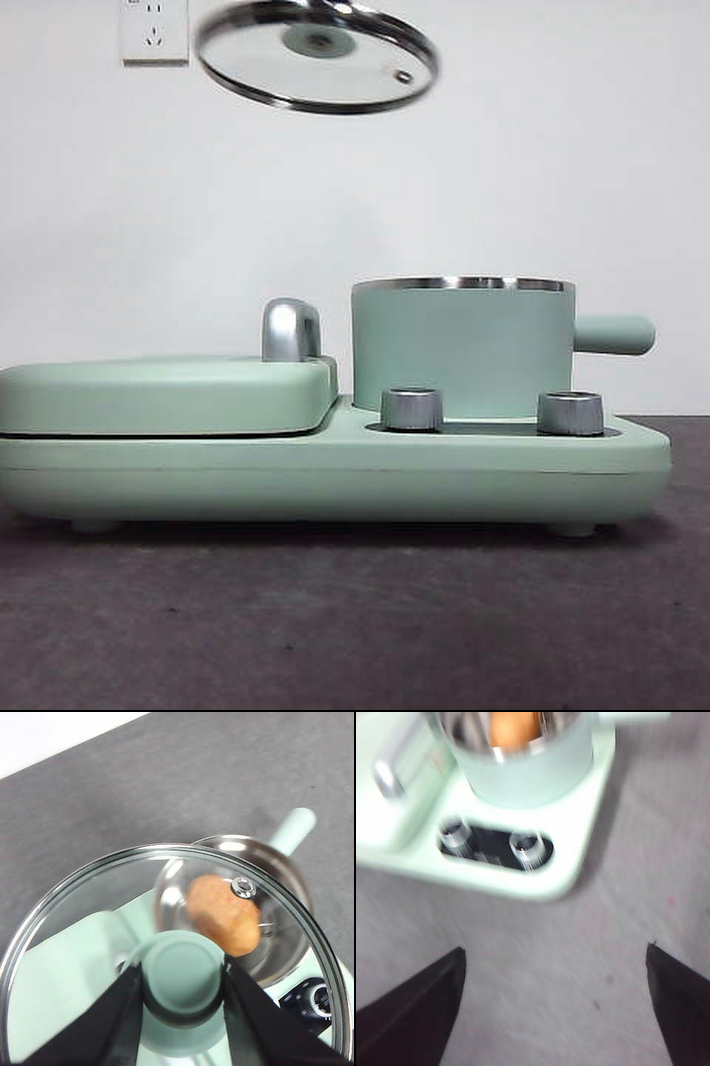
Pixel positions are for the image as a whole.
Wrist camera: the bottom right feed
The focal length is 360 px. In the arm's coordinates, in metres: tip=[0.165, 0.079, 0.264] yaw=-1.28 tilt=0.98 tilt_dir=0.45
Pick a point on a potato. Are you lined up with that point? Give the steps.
Potato: pixel (513, 712)
Spot straight below the gripper: (618, 1057)
Gap right in the image ≈ -0.063 m
Gap up in the image ≈ 0.288 m
Image right, in the arm's axes = (cos(yaw), sin(yaw)) = (cos(-1.28), sin(-1.28)) = (0.287, -0.958)
Image up, in the arm's axes = (-sin(yaw), cos(yaw)) = (0.958, 0.287)
Move = gap right × image right + gap up × image up = -0.063 × (0.287, -0.958) + 0.288 × (0.958, 0.287) = (0.258, 0.143) m
Target = tip + move = (0.165, 0.079) + (0.258, 0.143) = (0.423, 0.222) m
Length of the move = √(0.258² + 0.143²) = 0.295 m
Lined up (within 0.02 m)? 0.295 ≥ 0.02, so no
